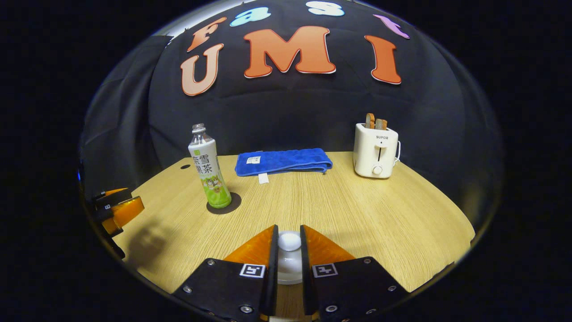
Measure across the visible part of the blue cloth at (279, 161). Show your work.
True size ≈ 36.5 cm
Edges: (237, 163), (330, 160)
Size in the image = √((330 − 237)² + (163 − 160)²) = 93 px
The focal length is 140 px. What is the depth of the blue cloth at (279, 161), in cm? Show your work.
Distance = focal length × true size ÷ size in the image = 140 × 36.5 ÷ 93 = 54.9 cm
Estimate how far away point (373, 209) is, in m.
0.276
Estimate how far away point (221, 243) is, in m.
0.211
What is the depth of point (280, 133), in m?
0.629
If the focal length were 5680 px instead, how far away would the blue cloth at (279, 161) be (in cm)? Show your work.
Distance = focal length × true size ÷ size in the image = 5680 × 36.5 ÷ 93 = 2229.2 cm
